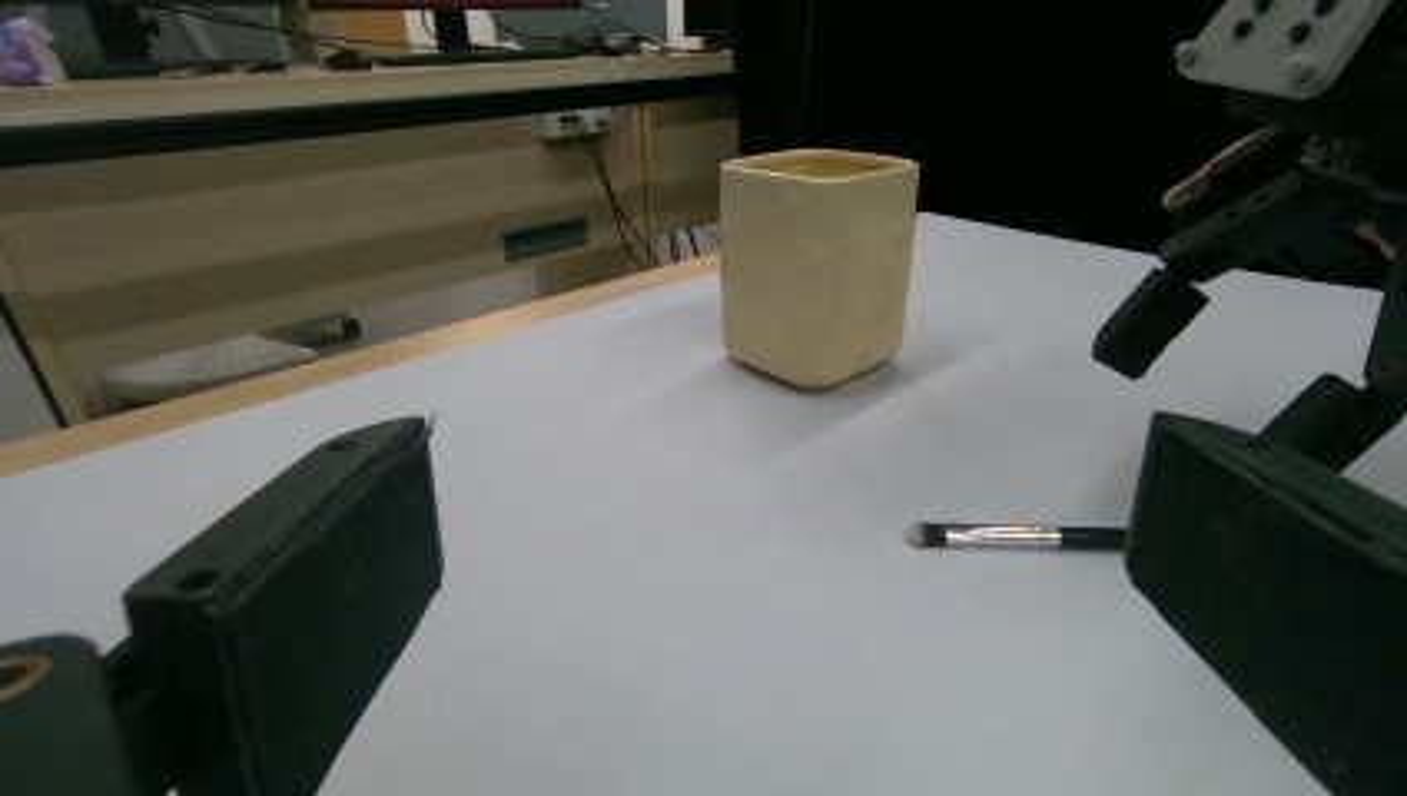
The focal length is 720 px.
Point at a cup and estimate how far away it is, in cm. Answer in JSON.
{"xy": [817, 207], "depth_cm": 32.6}
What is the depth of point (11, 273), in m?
1.073
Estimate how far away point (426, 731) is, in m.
0.198
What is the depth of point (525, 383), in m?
0.399
